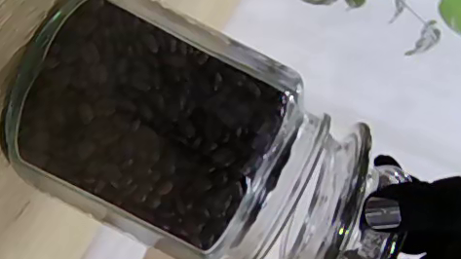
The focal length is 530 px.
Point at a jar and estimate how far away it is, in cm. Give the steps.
Position in the image: (160, 127)
Edges: (23, 58), (397, 246)
Apparent size = sqrt((397 - 23)**2 + (246 - 58)**2) = 419 px
Real size ~ 19.4 cm
Distance from the camera = focal length * real size / apparent size = 530 * 19.4 / 419 = 24.5 cm
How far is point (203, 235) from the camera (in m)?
0.25
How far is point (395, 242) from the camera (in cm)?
25.6
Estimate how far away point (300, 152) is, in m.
0.25
